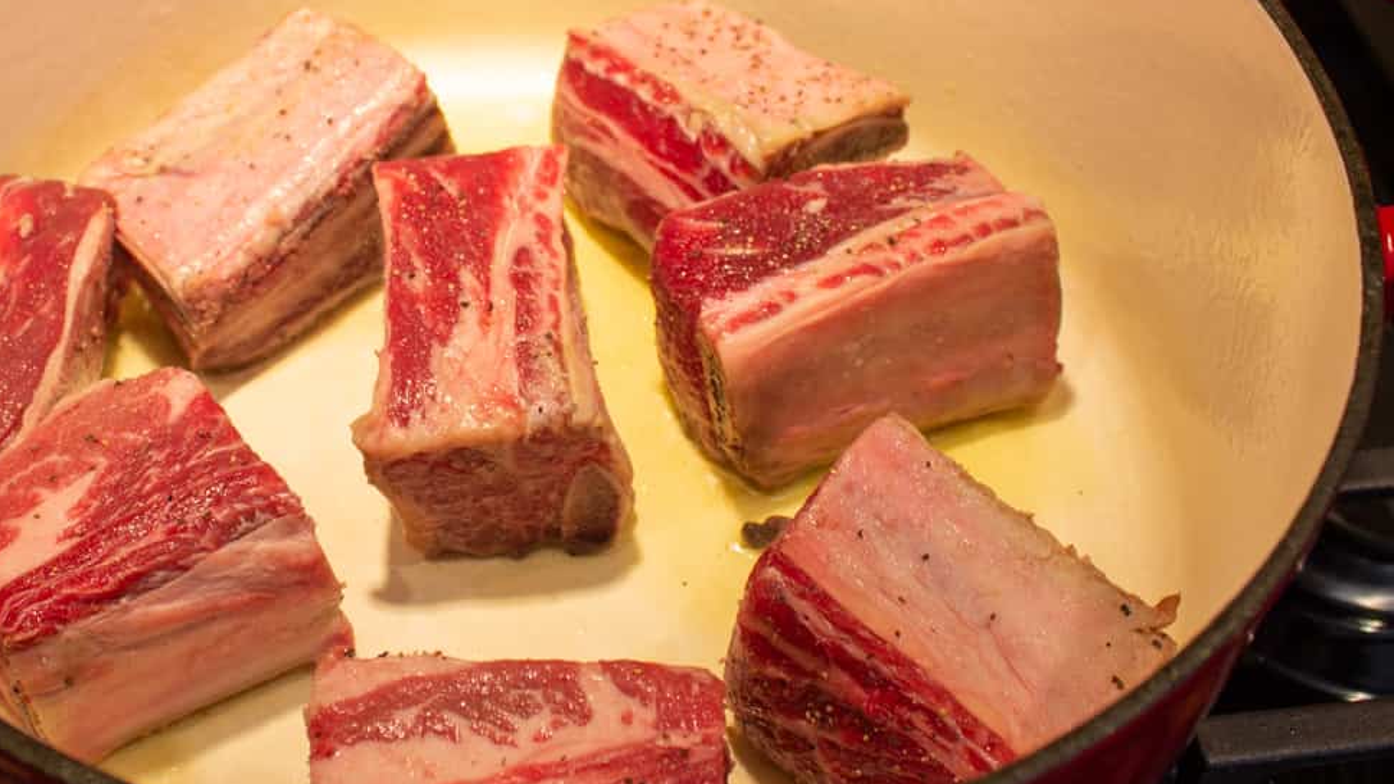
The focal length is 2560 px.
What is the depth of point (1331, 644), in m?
0.489
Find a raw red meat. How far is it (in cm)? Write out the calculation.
Pixel: (924, 631)
Endpoints: (734, 644), (1177, 614)
Apparent size = √((1177 − 734)² + (644 − 614)²) = 444 px
Actual size ≈ 7.9 cm
Distance from the camera = focal length × actual size ÷ apparent size = 2560 × 7.9 ÷ 444 = 45.5 cm
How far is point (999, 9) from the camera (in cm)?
57.4
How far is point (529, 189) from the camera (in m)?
0.532
